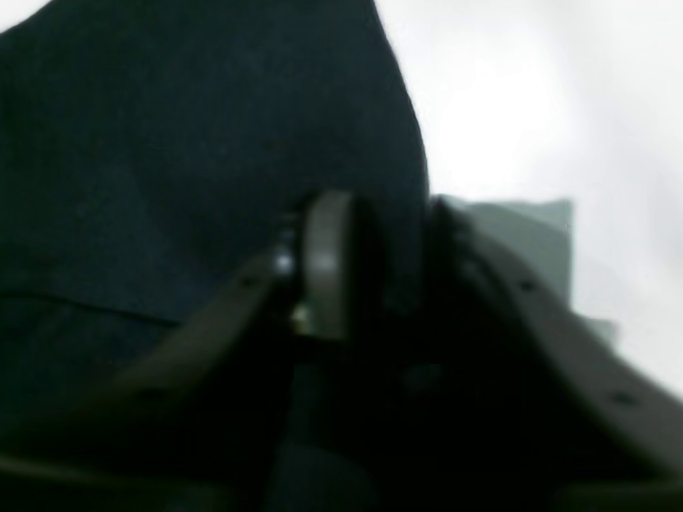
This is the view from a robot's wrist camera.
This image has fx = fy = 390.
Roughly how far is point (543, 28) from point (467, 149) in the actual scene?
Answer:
1.5 inches
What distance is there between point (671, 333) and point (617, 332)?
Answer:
0.6 inches
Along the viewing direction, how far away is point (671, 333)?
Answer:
4.0 inches
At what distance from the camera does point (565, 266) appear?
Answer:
4.3 inches
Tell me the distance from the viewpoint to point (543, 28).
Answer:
4.0 inches
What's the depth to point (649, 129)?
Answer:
3.8 inches
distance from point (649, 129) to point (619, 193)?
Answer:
0.7 inches
